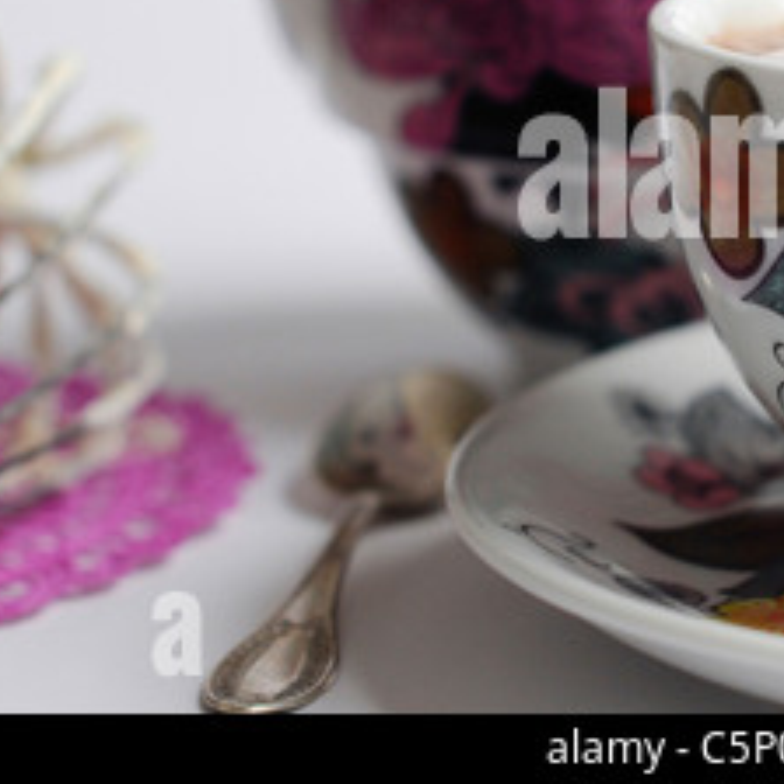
[request] Depth-wise, which is further back, the spoon handle near (292, 635) or the spot at (425, 327)? Tell me briefly.
[reply] The spot at (425, 327) is more distant.
[request] Looking at this photo, what's the depth of the silver spoon (inches)? Tell me briefly.
[reply] 18.1 inches, roughly.
[request] Depth to the spot at (659, 453), please. Use inches. Tell me briefly.
[reply] Close to 17.0 inches.
[request] Work out how far the spot at (582, 432) is from the camera's viewpoint. Use inches. Tell me briefly.
[reply] I'd say 17.0 inches.
[request] Quick one: depth of the spot at (733, 596) (inches)? Tell me briefly.
[reply] Looks like 15.2 inches.
[request] Say how far the silver spoon near (376, 488) is from the spot at (425, 327). Use inches. Tell me briefly.
[reply] 4.1 inches
